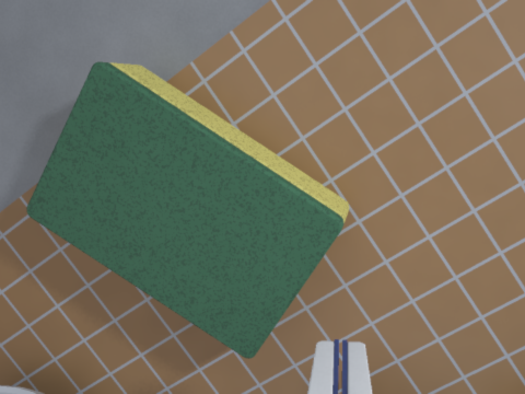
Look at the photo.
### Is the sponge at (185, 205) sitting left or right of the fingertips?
Left

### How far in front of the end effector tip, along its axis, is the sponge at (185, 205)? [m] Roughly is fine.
0.04 meters

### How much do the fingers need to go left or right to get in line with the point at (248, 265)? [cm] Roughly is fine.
Left 3 centimeters

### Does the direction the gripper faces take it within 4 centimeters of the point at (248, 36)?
Nope

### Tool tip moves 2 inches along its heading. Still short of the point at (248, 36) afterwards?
Yep

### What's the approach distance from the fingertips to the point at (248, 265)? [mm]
35 millimeters

